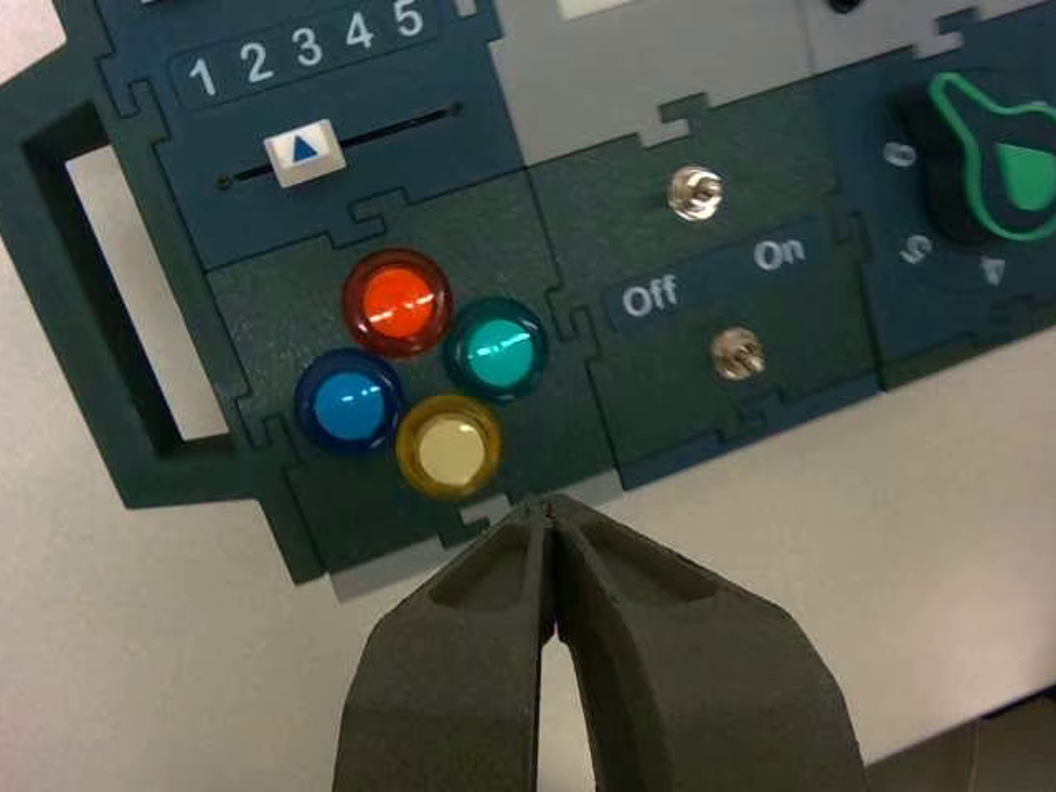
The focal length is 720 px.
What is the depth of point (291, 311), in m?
0.21
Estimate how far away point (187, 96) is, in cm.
19.6
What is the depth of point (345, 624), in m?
0.32
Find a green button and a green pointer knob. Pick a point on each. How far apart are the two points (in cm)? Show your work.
Green button: at (500, 350), depth ≈ 21.4 cm
Green pointer knob: at (1005, 157), depth ≈ 21.9 cm
Difference across the image ≈ 16.8 cm
Depth difference = 21.9 − 21.4 = 0.5 cm
Distance = √(difference across the image² + depth difference²) = √(16.8² + 0.5²) = 16.8 cm
